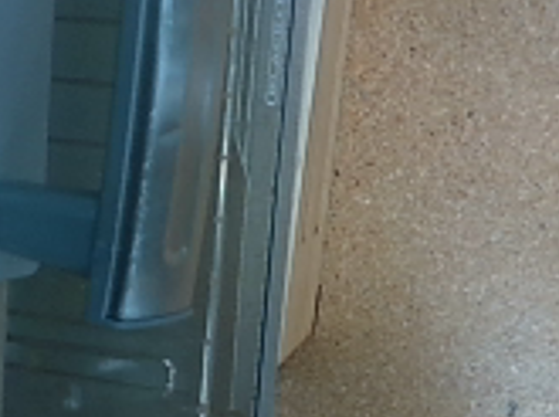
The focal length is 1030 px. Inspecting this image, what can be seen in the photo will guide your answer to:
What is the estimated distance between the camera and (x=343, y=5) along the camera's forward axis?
404 millimetres

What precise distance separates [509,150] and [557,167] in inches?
0.73

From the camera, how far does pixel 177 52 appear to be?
0.169 meters

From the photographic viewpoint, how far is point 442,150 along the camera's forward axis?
0.414 m

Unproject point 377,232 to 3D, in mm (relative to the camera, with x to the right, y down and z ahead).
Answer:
(40, 10, 422)

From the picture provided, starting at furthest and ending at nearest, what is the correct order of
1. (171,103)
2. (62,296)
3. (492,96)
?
(492,96) → (62,296) → (171,103)

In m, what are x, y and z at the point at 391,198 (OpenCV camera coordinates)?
(0.045, -0.004, 0.420)

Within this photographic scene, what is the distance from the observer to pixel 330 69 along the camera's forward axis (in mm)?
399

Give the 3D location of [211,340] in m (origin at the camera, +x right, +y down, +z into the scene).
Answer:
(-0.020, 0.039, 0.307)

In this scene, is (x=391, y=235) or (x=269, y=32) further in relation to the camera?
(x=391, y=235)

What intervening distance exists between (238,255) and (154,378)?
0.148ft

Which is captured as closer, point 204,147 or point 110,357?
point 204,147

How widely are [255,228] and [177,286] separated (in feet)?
0.485

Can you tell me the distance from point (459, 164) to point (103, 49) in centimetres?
17.3

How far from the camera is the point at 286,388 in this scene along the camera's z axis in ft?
1.431

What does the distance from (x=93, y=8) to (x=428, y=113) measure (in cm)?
16.8

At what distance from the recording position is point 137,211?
0.562ft

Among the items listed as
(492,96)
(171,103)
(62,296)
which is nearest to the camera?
(171,103)

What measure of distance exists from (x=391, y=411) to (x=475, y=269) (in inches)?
2.68

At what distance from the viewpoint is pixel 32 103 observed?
0.677 ft

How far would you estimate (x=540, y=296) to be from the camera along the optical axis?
0.410 meters

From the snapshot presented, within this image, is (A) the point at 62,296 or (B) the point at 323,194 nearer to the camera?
(A) the point at 62,296

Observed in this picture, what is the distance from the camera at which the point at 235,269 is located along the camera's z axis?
0.316 meters
